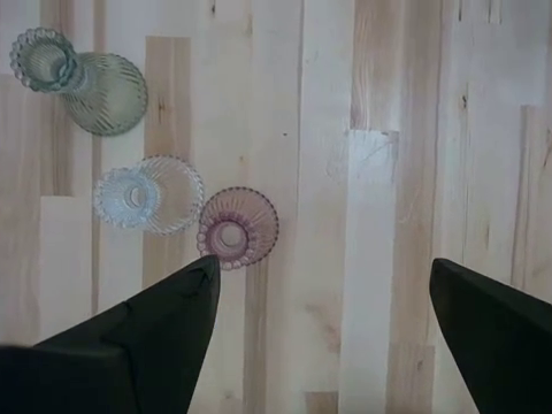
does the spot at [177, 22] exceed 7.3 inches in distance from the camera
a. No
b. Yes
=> b
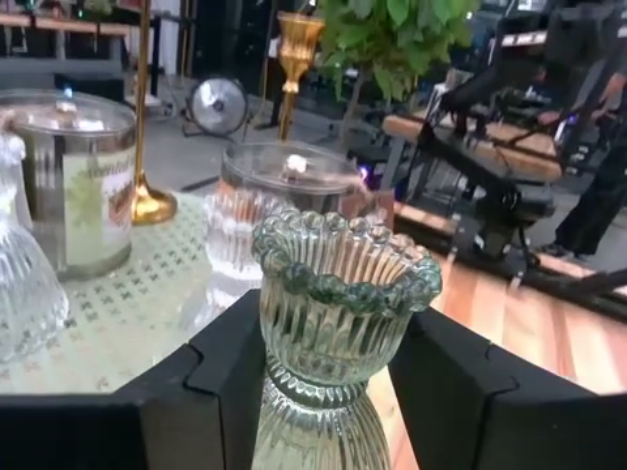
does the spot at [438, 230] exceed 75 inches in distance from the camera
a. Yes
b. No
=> b
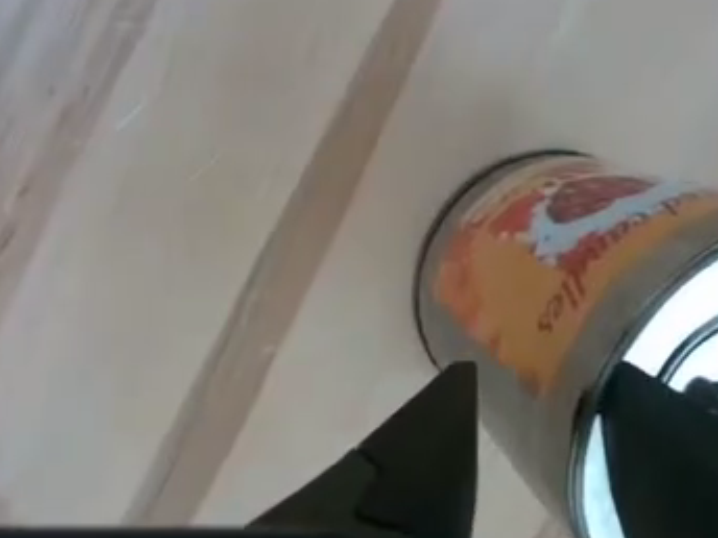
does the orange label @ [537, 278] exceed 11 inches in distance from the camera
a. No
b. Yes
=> a
